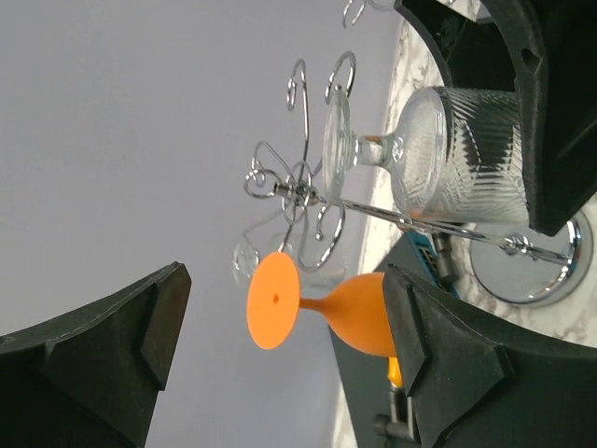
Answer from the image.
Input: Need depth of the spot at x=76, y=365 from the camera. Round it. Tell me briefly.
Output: 8cm, roughly.
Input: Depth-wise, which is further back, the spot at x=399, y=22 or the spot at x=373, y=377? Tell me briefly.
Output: The spot at x=399, y=22, it's more distant.
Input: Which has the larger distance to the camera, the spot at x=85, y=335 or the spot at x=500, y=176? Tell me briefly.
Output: The spot at x=500, y=176.
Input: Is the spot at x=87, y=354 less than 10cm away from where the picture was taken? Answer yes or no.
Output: Yes.
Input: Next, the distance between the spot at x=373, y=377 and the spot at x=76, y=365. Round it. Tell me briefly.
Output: Close to 60cm.
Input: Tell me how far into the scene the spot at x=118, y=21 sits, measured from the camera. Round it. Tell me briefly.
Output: Roughly 61cm from the viewpoint.
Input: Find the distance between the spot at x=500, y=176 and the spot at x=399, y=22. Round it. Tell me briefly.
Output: Straight line: 82cm.
